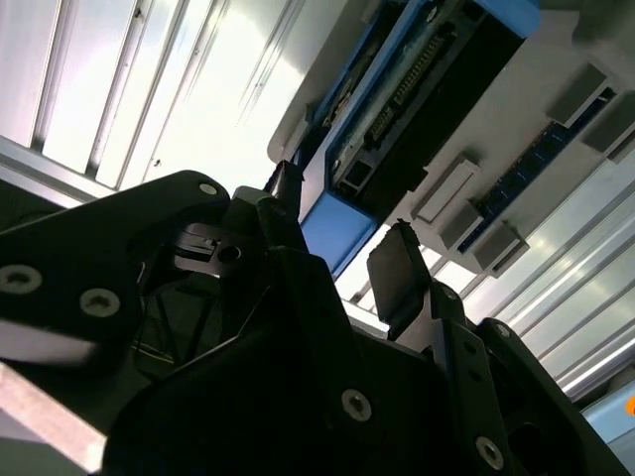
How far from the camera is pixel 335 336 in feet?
0.244

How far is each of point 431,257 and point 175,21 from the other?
255mm

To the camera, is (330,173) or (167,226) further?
(330,173)

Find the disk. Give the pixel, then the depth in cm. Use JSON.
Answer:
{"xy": [336, 233], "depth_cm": 13.4}

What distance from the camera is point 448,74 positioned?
0.365 feet

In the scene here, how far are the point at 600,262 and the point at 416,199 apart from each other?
17.8 centimetres

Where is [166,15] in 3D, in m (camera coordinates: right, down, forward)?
(-0.093, -0.137, 0.241)

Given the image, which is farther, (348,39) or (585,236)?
(585,236)

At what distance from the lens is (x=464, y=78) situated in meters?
0.112

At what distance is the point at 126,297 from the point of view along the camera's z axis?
0.065m

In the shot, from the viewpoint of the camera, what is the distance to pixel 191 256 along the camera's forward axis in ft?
0.327

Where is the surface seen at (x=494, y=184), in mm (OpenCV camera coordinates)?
(131, -38, 287)

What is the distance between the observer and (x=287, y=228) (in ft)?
0.346

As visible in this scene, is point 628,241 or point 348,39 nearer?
point 348,39

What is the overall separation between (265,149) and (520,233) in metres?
0.209

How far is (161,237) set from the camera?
0.086 m

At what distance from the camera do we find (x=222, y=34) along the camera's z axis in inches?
9.71

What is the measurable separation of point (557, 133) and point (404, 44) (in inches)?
7.17
